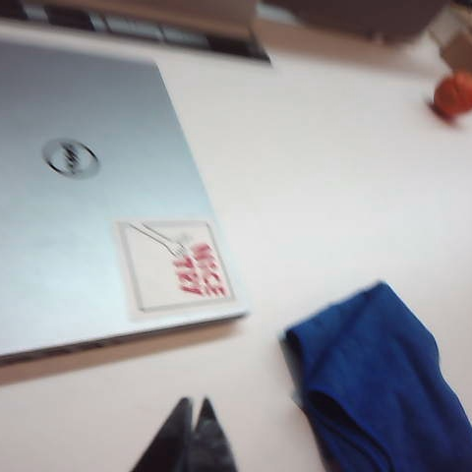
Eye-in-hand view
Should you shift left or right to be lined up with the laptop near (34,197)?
Left
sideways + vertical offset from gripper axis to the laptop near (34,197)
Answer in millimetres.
145 millimetres to the left, 56 millimetres down
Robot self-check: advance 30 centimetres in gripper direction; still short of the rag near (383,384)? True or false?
False
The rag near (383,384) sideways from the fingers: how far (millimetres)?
122 millimetres to the right
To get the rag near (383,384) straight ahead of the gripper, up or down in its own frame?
Down
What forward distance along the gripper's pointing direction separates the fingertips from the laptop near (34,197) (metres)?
0.241 metres
